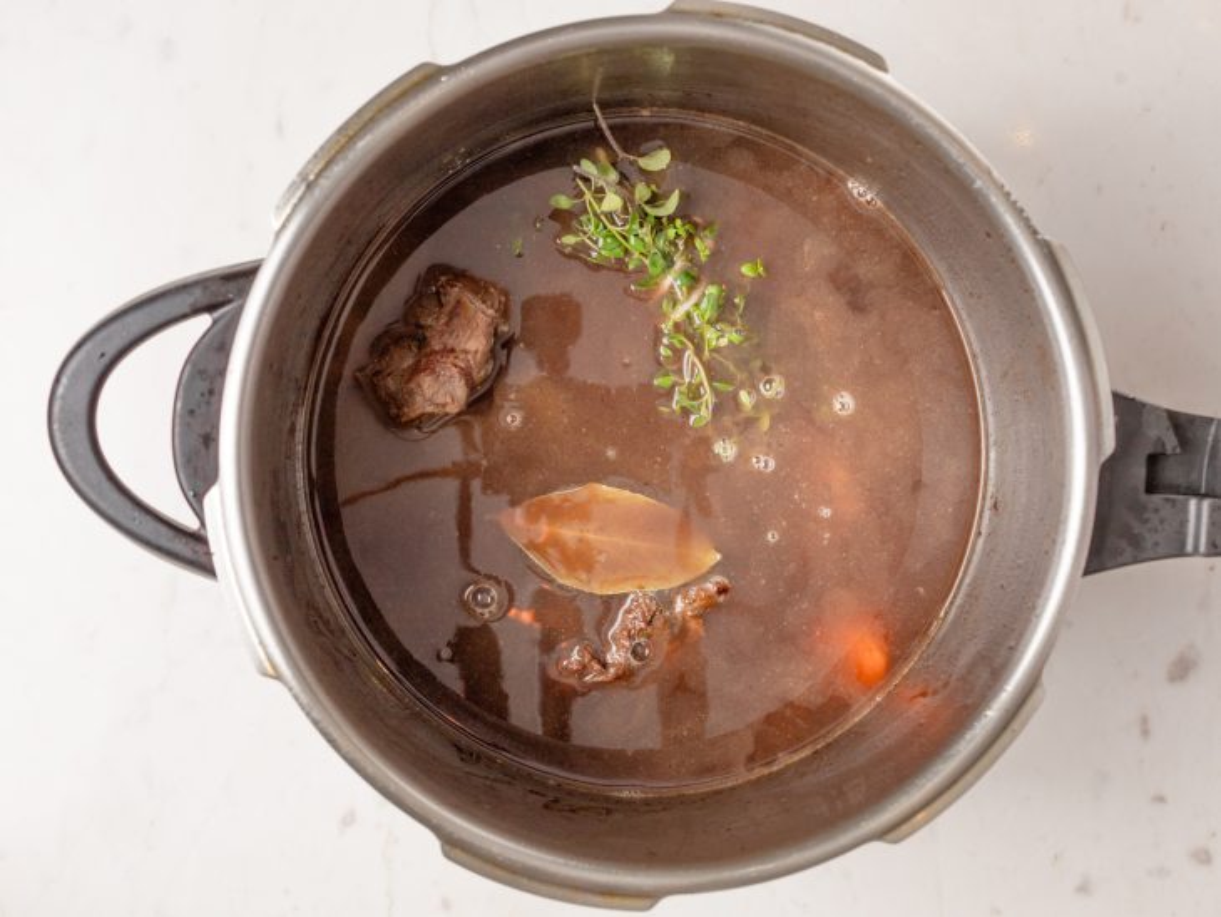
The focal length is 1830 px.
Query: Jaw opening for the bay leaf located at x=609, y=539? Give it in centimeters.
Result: 3.4 cm
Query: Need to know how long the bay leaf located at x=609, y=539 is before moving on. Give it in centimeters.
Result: 6.9 cm
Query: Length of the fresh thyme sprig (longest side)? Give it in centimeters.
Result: 10.6 cm
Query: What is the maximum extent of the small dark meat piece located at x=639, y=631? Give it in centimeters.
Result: 5.8 cm
